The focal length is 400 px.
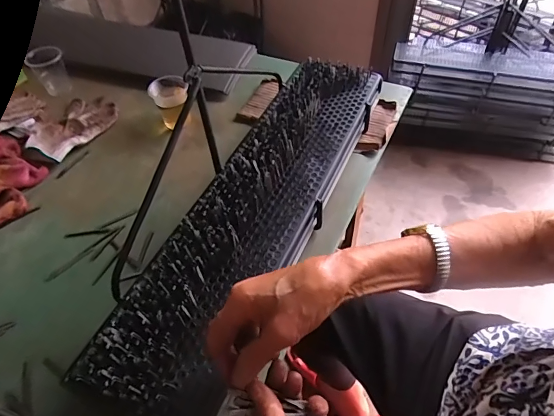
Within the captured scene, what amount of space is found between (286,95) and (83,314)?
0.431 metres

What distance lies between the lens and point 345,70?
670mm

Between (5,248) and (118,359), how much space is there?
31.7 cm

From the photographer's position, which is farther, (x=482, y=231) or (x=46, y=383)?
(x=46, y=383)

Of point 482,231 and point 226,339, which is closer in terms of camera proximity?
point 226,339

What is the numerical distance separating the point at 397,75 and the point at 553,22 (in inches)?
28.84

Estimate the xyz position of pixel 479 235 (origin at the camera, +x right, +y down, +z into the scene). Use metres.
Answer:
(0.188, 0.026, 0.371)

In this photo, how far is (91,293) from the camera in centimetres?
52.5

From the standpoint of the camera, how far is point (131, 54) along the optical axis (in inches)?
36.25

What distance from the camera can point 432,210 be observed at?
4.549ft

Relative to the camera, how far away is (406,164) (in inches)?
60.25

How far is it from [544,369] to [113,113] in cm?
75.0

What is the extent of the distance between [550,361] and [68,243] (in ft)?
1.943

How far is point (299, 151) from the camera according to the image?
22.50 inches

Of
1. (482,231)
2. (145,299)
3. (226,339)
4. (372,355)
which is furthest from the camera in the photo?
(372,355)

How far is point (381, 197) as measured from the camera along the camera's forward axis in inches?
57.18

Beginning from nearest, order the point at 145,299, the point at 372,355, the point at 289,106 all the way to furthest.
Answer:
the point at 145,299 → the point at 372,355 → the point at 289,106

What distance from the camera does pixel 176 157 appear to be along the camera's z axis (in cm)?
70.2

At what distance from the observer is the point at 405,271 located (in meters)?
0.351

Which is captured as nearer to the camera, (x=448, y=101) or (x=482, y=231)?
(x=482, y=231)

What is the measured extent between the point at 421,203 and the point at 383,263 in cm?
115.4

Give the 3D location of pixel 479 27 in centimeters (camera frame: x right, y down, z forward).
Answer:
(85.8, -76.2, 168.7)

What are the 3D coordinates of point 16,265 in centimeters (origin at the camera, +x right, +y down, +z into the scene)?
(-35.9, 7.9, 54.9)
